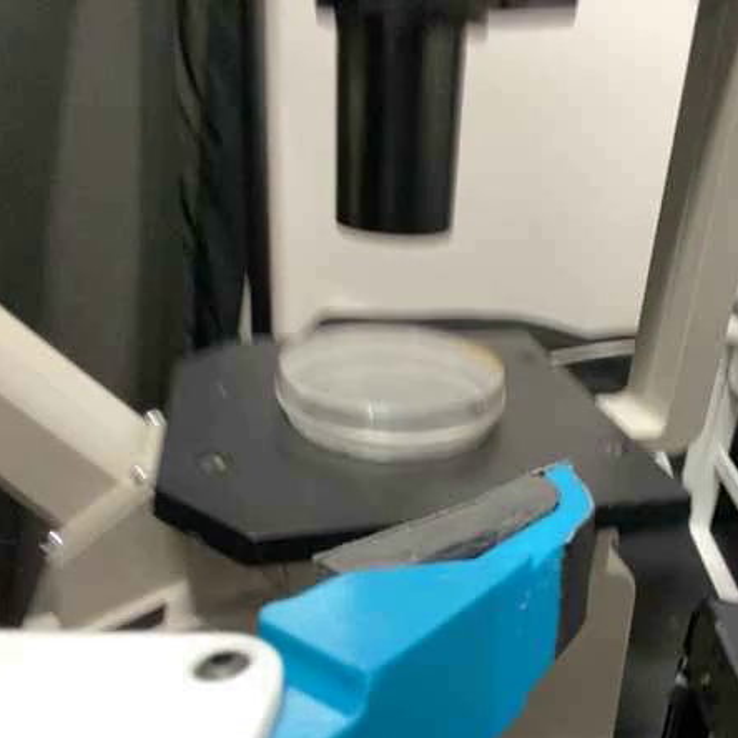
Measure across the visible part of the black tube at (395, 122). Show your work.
Real span ≈ 4.2 cm
Endpoints: (338, 122), (456, 122)
Span in the image = 456 - 338 = 118 px
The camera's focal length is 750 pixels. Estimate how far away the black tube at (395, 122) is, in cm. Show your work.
Depth = focal length * real span / span in the image = 750 * 4.2 / 118 = 26.7 cm
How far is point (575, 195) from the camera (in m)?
1.11
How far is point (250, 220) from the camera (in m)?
1.12
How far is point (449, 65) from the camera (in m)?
0.26
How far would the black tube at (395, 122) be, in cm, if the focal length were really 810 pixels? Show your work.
Depth = focal length * real span / span in the image = 810 * 4.2 / 118 = 28.8 cm
